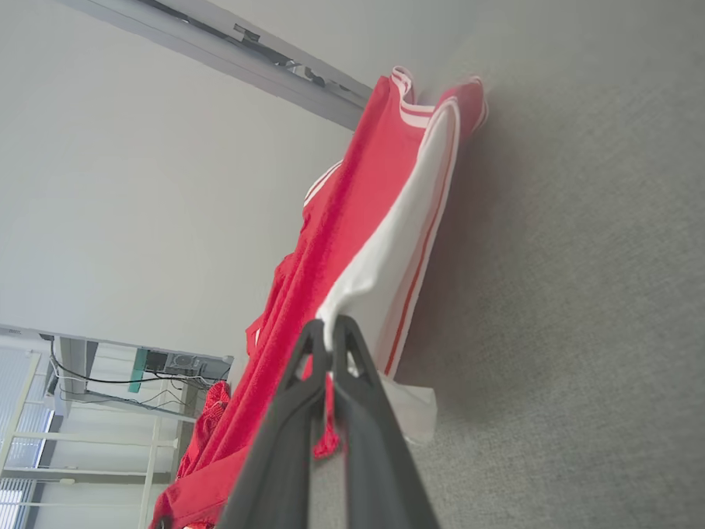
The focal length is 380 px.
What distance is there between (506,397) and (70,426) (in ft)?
6.928

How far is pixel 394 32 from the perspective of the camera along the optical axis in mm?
514

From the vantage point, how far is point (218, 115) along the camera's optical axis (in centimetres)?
58.6

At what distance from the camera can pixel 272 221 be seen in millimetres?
791

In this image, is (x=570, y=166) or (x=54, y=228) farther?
(x=54, y=228)

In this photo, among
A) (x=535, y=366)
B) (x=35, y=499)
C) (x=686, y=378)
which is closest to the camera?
(x=686, y=378)

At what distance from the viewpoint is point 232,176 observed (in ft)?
2.252

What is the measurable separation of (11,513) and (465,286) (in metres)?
2.185

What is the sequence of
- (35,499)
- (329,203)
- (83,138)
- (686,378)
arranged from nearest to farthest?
(686,378) < (329,203) < (83,138) < (35,499)

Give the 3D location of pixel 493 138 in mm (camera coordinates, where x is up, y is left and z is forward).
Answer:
(78, -87, 241)

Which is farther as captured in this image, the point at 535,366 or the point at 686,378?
the point at 535,366

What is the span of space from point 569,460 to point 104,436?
2.119 meters

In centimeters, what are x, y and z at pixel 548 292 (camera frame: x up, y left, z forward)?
(-1.2, -8.7, 17.5)

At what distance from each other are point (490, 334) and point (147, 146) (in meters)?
0.633

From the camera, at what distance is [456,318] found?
0.219 m

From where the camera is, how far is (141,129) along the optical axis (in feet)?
1.928

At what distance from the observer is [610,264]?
0.513 feet

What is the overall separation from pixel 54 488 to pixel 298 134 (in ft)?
6.354

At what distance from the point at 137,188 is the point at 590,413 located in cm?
75.3

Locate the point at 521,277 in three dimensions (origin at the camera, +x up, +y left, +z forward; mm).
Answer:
(-6, -81, 190)

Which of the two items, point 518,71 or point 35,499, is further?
point 35,499

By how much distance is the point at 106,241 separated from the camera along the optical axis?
788 mm

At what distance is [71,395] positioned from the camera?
1204 mm
